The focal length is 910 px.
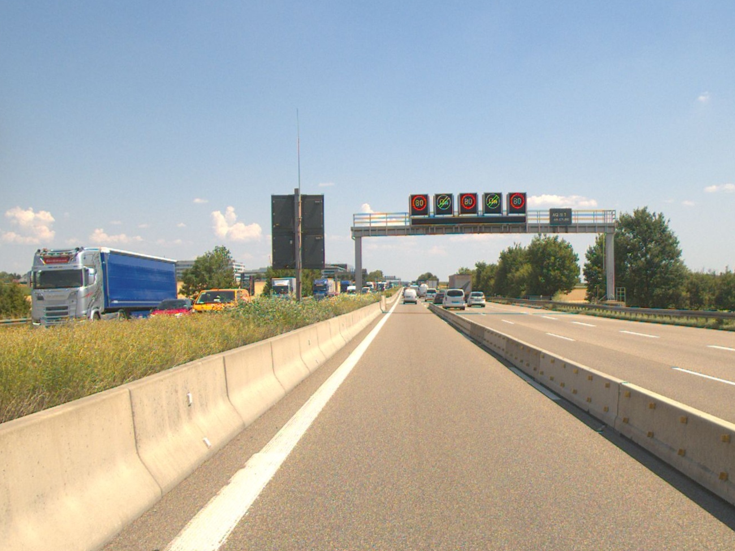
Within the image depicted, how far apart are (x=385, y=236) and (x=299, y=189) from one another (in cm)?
4024

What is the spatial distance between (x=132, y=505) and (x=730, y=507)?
4.25 m

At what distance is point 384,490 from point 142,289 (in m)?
44.7

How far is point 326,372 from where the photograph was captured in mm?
18168

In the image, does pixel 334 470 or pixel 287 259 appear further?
pixel 287 259

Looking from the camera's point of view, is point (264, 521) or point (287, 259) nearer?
point (264, 521)

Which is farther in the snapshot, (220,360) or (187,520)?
(220,360)

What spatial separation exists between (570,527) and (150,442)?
10.6 feet

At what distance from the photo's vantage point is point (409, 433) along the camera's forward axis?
33.2 ft

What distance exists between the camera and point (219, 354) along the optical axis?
11.1m

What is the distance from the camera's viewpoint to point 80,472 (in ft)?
18.7

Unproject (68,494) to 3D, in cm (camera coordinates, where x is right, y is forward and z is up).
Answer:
(-176, 550, -124)

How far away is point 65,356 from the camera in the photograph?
7202 millimetres

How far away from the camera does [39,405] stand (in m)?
6.19

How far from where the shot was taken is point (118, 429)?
6478 mm

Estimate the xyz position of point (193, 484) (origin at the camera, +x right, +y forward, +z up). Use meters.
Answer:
(-1.39, 7.38, -1.59)

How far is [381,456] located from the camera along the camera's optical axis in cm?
864

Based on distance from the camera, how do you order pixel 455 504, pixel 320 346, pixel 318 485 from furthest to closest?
pixel 320 346, pixel 318 485, pixel 455 504

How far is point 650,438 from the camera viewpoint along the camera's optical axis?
8948 millimetres

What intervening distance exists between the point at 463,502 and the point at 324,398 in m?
6.97

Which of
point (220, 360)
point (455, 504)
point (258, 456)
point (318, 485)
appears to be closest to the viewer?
point (455, 504)

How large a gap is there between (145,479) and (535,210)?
66.2 meters

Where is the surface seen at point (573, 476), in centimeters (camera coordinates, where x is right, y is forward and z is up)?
(175, 767, -164)
